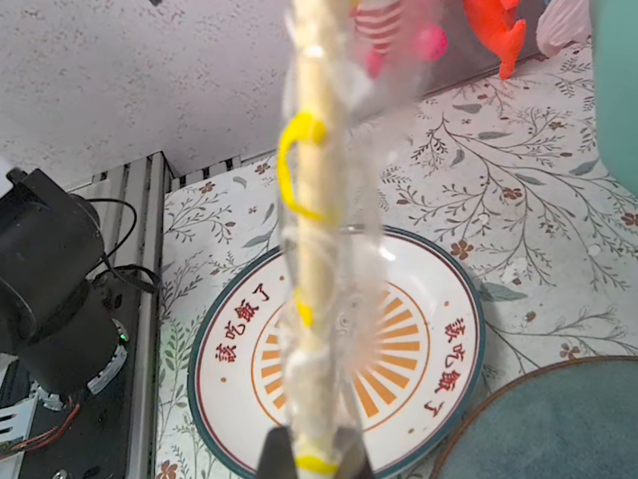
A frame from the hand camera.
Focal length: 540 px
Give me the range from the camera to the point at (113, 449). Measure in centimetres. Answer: 37.0
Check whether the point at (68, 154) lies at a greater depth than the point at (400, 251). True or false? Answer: True
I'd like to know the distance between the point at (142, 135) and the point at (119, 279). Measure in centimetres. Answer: 24.1
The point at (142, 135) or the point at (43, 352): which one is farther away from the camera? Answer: point at (142, 135)
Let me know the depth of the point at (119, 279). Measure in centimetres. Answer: 49.1
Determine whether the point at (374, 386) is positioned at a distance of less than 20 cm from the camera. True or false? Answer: False
